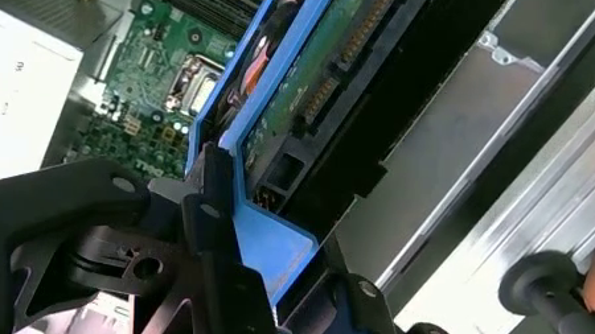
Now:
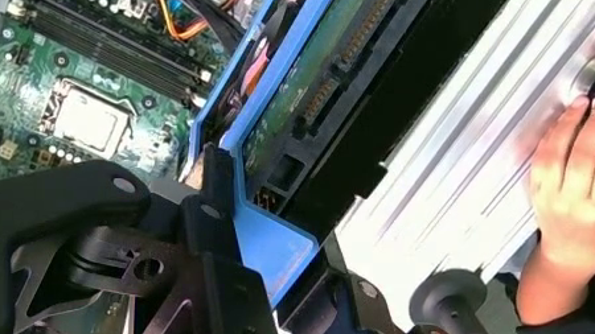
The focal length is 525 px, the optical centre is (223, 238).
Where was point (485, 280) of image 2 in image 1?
[576, 262]
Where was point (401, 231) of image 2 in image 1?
[499, 213]
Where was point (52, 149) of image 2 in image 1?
[176, 126]
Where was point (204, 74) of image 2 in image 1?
hidden
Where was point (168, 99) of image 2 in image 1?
hidden
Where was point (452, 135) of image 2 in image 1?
hidden
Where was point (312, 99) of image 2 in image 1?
moved
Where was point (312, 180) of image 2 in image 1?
moved
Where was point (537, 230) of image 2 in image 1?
out of view
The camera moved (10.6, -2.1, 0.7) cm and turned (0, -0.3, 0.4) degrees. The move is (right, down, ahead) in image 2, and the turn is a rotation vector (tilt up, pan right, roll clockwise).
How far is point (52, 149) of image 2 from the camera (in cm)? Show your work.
Match in image 1: (176, 126)
Lens distortion: small
Without the rotation = (176, 126) rotated by (0, 0.3, -0.4) degrees = (178, 126)
Parallax in x = 178 - 52 = 126 px
Pixels from centre = 178 - 223 = -45 px
Depth = (focal length * move right - pixels from centre * move ahead) / parallax = (525 * 10.6 - (-45) * 0.7) / 126 = (5565 - (-31.5)) / 126 = 5596.5 / 126 = 44.4 cm
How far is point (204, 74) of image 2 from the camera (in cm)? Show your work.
Match in image 1: hidden, so can't triangulate
Depth by eye ~ 39.8 cm
